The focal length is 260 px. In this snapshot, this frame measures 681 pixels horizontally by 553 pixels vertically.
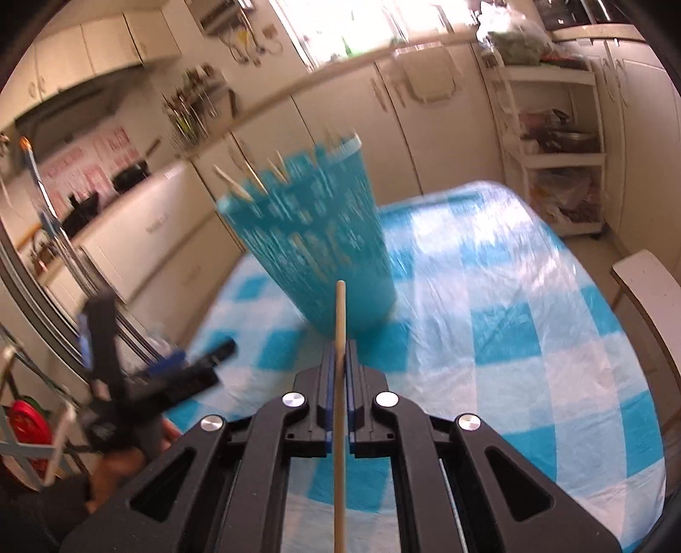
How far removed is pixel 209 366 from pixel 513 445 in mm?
217

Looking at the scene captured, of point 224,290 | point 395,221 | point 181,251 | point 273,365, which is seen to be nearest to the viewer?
point 273,365

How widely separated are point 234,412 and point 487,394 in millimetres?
226

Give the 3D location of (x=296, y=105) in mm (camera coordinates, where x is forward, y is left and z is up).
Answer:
(876, 177, 733)

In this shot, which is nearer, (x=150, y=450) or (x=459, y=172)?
(x=150, y=450)

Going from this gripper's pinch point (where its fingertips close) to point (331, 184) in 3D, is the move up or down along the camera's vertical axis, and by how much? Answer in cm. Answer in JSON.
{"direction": "up", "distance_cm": 10.1}

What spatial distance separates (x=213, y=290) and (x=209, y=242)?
0.271m

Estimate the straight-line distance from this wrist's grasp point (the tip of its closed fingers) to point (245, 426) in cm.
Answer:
6.6

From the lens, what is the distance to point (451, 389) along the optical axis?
166 millimetres

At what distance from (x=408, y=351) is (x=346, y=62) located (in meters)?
1.012

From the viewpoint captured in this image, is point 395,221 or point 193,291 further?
point 193,291

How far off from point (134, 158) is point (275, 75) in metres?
1.127

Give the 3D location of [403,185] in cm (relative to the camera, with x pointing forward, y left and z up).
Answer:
(101.4, -26.2, 41.5)

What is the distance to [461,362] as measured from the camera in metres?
0.179

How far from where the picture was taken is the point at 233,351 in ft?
0.723

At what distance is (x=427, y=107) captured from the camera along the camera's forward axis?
74.9cm

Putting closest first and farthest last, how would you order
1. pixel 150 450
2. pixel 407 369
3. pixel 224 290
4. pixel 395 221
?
pixel 150 450, pixel 407 369, pixel 395 221, pixel 224 290

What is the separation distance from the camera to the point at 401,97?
0.753m

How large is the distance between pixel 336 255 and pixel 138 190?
124.6 cm

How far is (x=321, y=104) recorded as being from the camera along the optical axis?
854 millimetres

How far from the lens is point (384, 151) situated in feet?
3.056

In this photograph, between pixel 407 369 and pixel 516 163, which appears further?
pixel 516 163

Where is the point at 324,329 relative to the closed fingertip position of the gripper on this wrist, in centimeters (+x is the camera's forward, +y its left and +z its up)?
(12.3, 1.6, -0.7)

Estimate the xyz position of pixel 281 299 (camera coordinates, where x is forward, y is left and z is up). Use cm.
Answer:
(34.2, 7.7, -1.8)

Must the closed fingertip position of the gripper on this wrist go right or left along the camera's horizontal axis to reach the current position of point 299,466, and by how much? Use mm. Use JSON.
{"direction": "left", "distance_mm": 32}

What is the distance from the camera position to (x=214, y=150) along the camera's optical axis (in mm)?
1095

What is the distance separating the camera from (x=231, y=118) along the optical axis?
133.7cm
